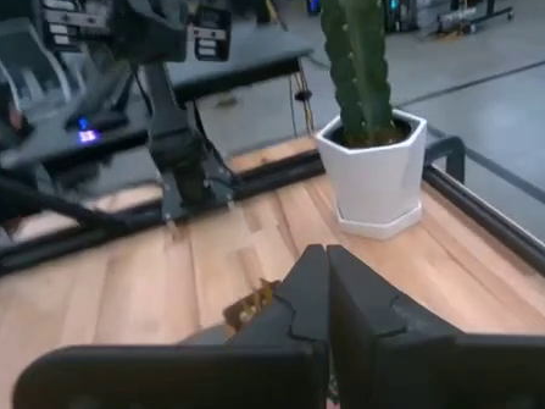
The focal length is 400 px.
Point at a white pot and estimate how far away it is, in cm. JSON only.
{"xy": [373, 173], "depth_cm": 49.1}
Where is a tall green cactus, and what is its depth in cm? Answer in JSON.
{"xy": [352, 9], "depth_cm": 42.2}
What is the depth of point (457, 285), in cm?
45.5
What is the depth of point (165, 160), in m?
0.627
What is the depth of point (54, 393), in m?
0.036
